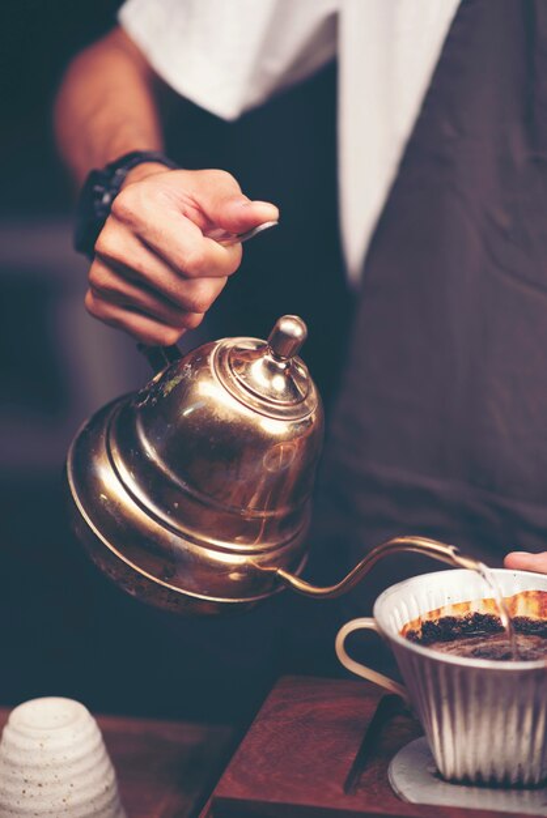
Of the kettle lid and the black wristwatch, the one farther from the camera is the black wristwatch.
The black wristwatch at [106, 195] lies at a distance from the kettle lid at [268, 371] of about 21 cm.
